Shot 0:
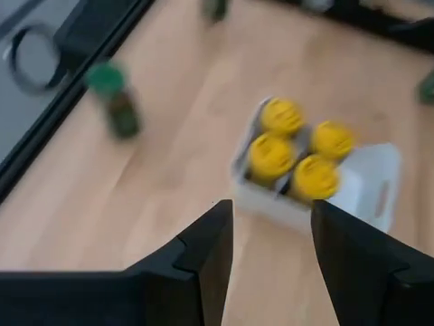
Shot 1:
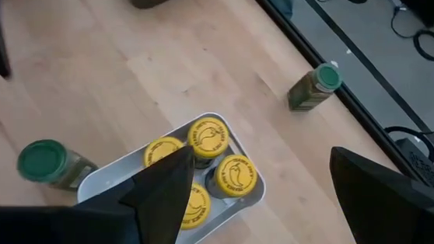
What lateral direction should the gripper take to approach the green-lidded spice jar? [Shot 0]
Left
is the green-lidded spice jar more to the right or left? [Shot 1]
Left
